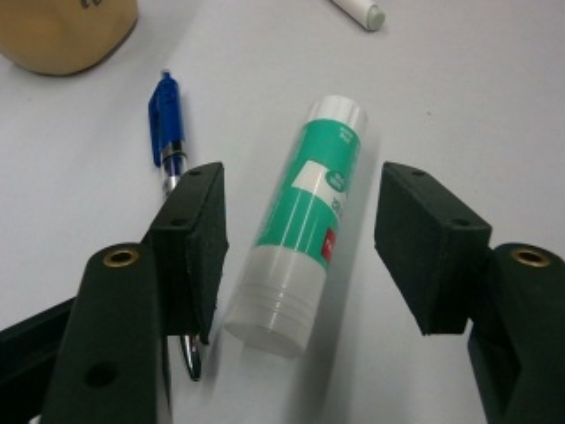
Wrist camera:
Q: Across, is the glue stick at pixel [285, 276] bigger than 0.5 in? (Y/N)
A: Y.
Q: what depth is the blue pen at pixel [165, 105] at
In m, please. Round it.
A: 0.18
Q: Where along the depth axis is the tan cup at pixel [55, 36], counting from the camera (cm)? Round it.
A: 19
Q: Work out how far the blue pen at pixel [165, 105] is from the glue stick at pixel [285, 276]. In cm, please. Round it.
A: 11
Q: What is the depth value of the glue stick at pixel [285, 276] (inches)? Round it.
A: 4
